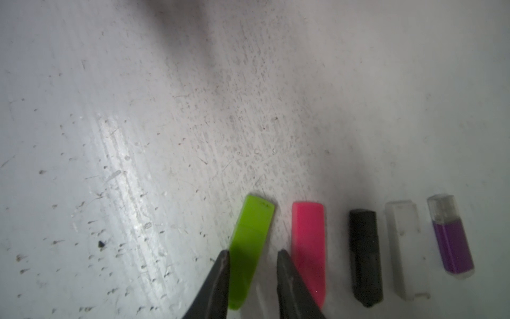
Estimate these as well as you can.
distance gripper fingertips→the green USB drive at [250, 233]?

approx. 13 millimeters

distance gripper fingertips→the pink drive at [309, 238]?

approx. 36 millimeters

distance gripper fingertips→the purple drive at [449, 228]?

approx. 135 millimeters

